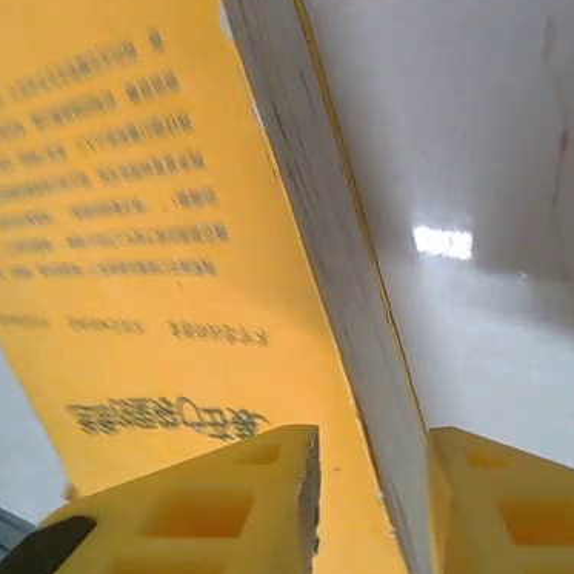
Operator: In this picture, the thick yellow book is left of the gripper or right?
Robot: left
